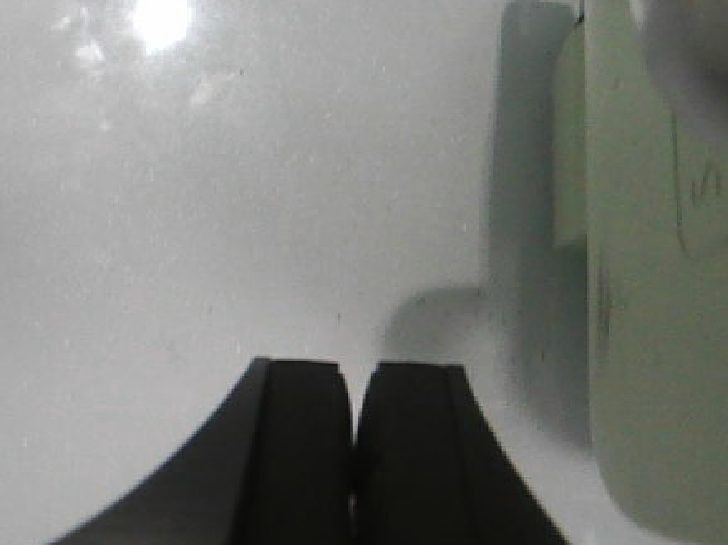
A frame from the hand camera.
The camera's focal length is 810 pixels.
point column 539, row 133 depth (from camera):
34.2 cm.
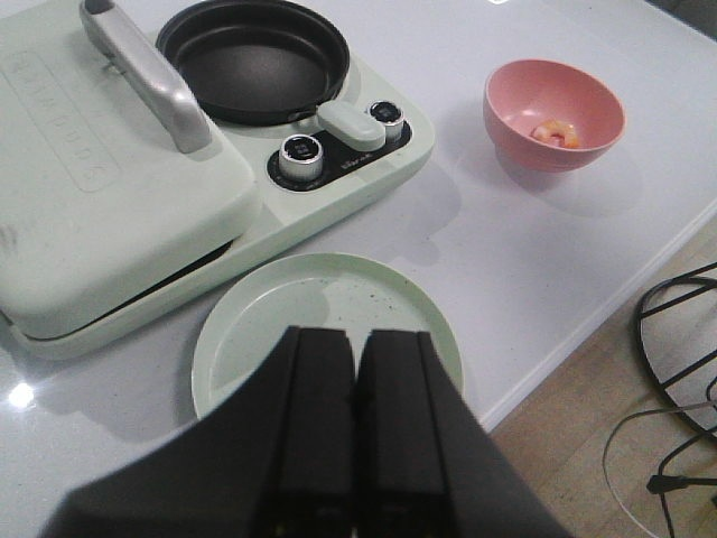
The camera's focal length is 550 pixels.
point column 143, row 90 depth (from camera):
34.6 cm.
